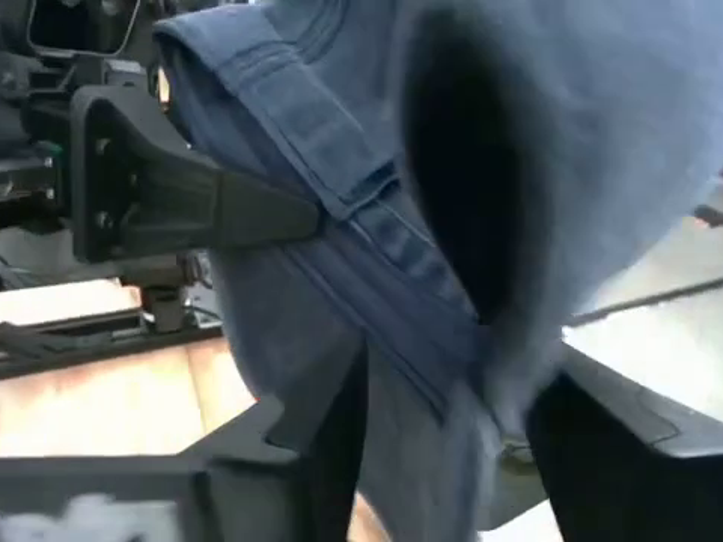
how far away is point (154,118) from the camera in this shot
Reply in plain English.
In camera coordinates, point (154,118) has a depth of 6 inches.

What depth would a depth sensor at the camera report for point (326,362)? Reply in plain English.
The distance between the lens and point (326,362) is 3 inches.

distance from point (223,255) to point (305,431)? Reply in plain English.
Measured in 3D, the distance from point (223,255) to point (305,431) is 5 inches.

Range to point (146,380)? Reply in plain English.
The estimated depth of point (146,380) from the camera is 23 inches.

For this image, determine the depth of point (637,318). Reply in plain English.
The distance between the lens and point (637,318) is 99 inches.

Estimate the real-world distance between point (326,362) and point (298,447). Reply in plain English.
The distance from point (326,362) to point (298,447) is 1 inch.

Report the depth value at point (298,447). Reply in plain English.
The camera sees point (298,447) at a depth of 2 inches.

